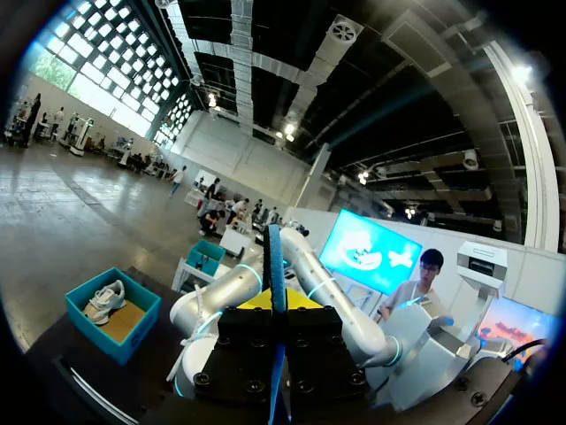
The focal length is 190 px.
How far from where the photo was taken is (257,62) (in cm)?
330.4

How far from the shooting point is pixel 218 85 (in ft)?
18.059

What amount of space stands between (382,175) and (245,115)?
5.699 m

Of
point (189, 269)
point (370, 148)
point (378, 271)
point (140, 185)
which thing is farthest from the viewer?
point (140, 185)

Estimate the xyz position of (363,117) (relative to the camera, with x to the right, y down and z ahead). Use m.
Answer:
(2.040, -2.491, 3.897)

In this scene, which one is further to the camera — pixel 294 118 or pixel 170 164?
pixel 170 164

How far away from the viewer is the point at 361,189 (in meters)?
7.209

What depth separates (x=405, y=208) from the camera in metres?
6.214

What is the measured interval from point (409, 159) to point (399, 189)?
5.754 ft

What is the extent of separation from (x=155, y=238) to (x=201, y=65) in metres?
5.793

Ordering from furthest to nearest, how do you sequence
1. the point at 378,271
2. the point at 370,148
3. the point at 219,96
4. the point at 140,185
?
the point at 219,96
the point at 140,185
the point at 370,148
the point at 378,271

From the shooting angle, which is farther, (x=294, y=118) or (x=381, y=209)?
(x=381, y=209)

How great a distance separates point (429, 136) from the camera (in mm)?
2994

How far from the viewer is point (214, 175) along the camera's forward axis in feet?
25.013

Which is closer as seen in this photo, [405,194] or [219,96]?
[405,194]

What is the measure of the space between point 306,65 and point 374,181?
4.983 m

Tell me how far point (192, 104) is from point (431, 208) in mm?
11295

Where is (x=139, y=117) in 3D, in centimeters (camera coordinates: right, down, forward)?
(-569.4, -397.8, 505.7)

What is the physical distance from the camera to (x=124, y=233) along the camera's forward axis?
2414 mm

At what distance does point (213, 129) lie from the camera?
25.048 ft

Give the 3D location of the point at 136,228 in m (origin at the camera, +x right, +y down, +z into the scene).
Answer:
(-2.844, 0.236, 2.863)

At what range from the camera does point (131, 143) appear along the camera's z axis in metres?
5.485

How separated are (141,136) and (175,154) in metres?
1.967
